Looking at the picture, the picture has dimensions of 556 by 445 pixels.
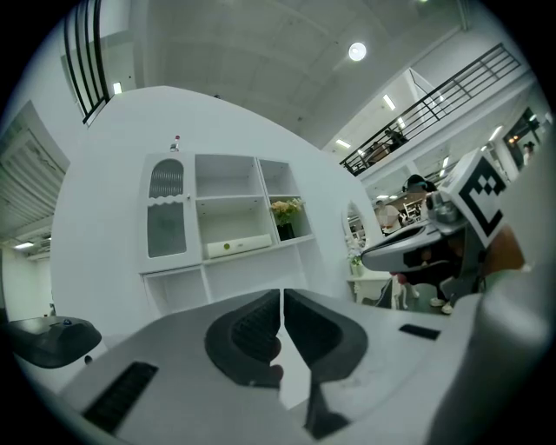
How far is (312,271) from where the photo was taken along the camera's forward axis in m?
0.94

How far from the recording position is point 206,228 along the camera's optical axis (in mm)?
787

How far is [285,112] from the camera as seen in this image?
11.838ft

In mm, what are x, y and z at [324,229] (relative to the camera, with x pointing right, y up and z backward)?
(451, -86, -1288)

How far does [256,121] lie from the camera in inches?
56.78

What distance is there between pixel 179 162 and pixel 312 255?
1049 millimetres

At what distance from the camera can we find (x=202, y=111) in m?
1.10

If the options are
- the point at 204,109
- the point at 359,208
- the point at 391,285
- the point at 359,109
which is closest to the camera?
the point at 391,285

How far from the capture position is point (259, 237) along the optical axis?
67.3 centimetres

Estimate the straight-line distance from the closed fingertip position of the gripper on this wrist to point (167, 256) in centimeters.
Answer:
60.3

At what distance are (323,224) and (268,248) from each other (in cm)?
80.5

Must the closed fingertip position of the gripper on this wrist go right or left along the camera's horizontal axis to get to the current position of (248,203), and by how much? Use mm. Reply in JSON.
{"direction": "left", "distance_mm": 215}

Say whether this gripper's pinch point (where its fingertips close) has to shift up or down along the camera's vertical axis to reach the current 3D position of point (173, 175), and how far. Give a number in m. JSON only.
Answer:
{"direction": "up", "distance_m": 0.301}

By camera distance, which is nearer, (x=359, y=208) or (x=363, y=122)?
(x=359, y=208)

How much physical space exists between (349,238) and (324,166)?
1066 mm

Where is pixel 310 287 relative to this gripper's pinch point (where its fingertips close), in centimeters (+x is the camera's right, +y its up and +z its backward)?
(23.5, -47.3, -85.5)

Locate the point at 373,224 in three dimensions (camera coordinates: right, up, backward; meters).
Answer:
(1.543, -0.054, -1.883)

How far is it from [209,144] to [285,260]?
1.21 meters

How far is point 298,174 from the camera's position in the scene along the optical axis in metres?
1.40

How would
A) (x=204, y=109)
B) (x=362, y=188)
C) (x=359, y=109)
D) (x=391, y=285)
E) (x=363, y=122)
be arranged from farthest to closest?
(x=363, y=122) → (x=359, y=109) → (x=362, y=188) → (x=204, y=109) → (x=391, y=285)

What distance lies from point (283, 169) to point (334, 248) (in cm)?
91.2

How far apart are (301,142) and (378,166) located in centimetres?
321.2

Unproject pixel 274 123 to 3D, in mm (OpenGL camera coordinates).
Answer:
(-74, 1392, -1609)

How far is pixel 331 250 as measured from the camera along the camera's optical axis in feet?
4.07

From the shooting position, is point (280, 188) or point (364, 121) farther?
point (364, 121)

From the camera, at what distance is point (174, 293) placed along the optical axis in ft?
1.87
